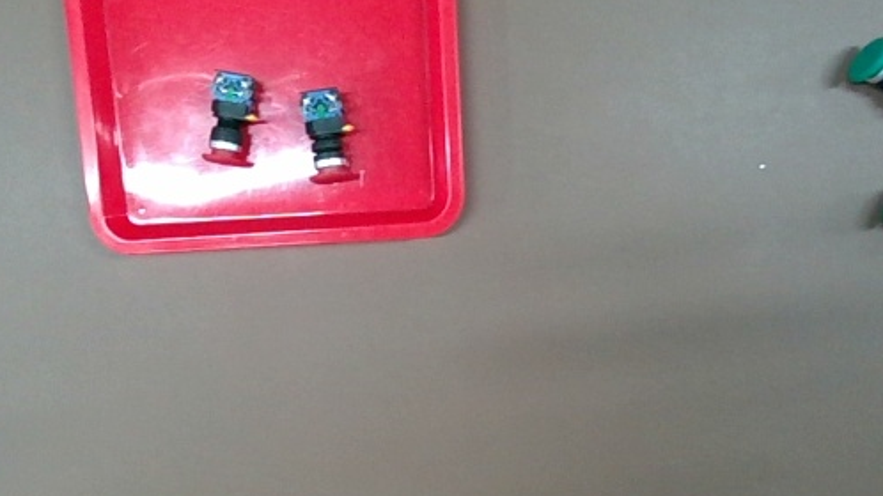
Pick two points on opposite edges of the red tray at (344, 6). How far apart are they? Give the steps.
Actual span ≈ 33.5 cm
Edges: (77, 105), (459, 73)
Span in pixels = sqrt((459 - 77)^2 + (105 - 73)^2) = 383 px
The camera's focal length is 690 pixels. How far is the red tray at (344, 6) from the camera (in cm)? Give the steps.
Depth = focal length * actual span / span in pixels = 690 * 33.5 / 383 = 60.4 cm
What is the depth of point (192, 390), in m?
0.663
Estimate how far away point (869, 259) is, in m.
0.620
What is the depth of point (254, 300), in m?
0.647
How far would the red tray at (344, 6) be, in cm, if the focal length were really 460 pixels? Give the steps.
Depth = focal length * actual span / span in pixels = 460 * 33.5 / 383 = 40.2 cm
